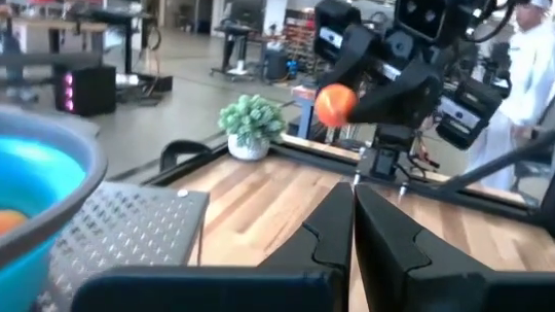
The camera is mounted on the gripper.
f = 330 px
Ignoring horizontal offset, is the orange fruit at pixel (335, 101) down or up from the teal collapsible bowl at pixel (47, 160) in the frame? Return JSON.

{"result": "up"}

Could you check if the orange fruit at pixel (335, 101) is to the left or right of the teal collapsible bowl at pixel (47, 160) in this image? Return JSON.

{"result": "right"}

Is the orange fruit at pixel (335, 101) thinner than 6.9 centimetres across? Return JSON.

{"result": true}

